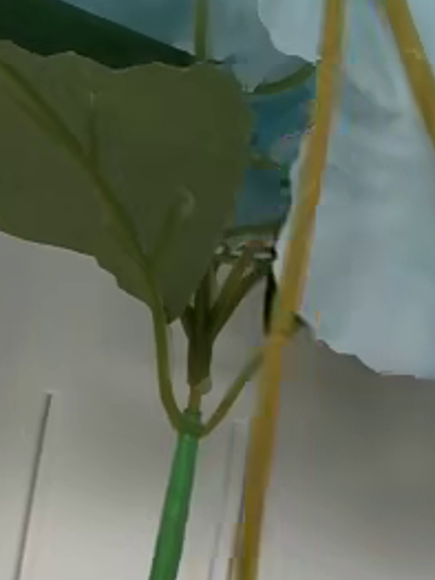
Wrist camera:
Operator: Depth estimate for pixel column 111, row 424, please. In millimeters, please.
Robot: 215 mm
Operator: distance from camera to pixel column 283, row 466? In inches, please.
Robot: 8.2 in
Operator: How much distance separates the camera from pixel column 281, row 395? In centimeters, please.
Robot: 20.6 cm
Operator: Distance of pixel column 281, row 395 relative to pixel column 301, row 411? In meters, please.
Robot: 0.007 m
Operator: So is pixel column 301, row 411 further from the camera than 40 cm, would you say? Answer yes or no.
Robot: no
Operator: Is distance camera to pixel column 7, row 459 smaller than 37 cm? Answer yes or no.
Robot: yes
